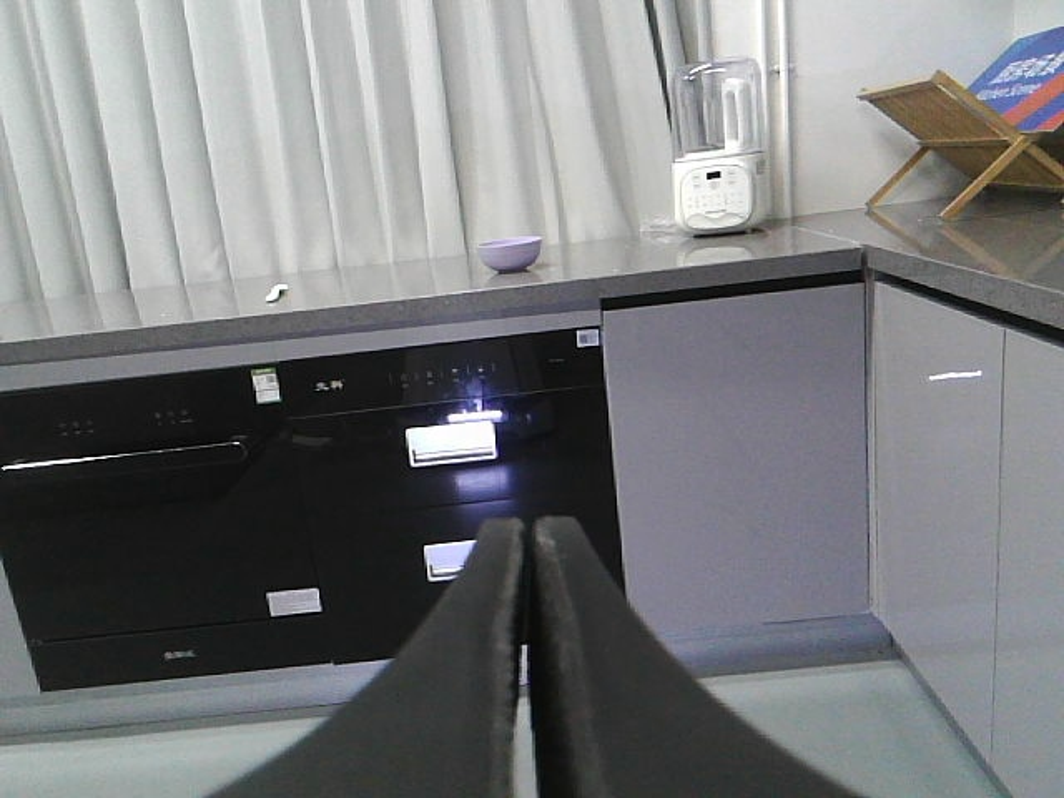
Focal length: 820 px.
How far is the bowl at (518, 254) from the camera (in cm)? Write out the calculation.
Physical span: about 11.3 cm
Endpoints: (482, 259), (539, 252)
Span in the image = sqrt((539 - 482)^2 + (259 - 252)^2) = 57 px
Distance from the camera = focal length * physical span / span in the image = 820 * 11.3 / 57 = 162.6 cm
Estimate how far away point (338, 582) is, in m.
1.61
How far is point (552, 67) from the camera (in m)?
1.97
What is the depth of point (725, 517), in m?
1.51
